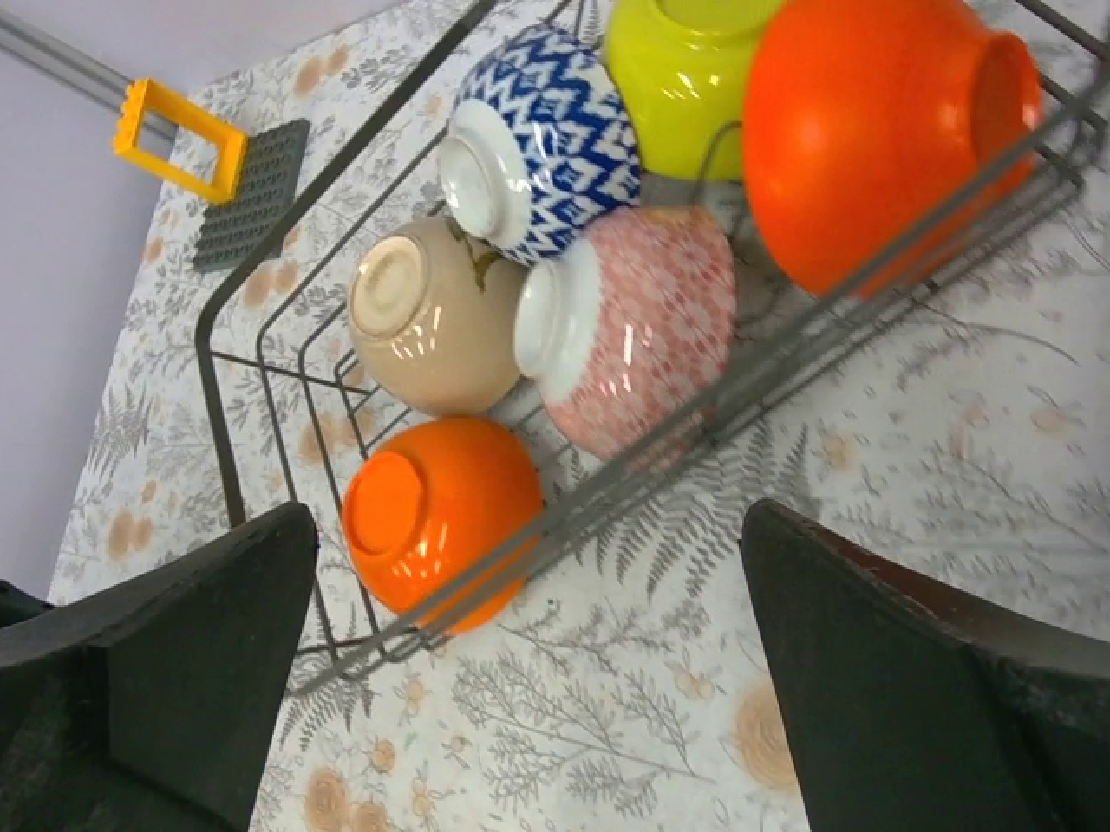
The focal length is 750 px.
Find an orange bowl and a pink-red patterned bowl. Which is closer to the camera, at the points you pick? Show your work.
Orange bowl: at (441, 498), depth ≈ 35.5 cm
Pink-red patterned bowl: at (625, 312), depth ≈ 27.5 cm
Depths: 27.5 < 35.5
Closer to the camera: pink-red patterned bowl
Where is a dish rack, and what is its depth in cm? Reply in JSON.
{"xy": [1084, 103], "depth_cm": 19.6}
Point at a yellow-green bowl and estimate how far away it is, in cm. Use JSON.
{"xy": [680, 42], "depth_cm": 29.8}
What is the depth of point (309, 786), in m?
0.466
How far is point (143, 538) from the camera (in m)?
0.659
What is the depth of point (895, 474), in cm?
30.9
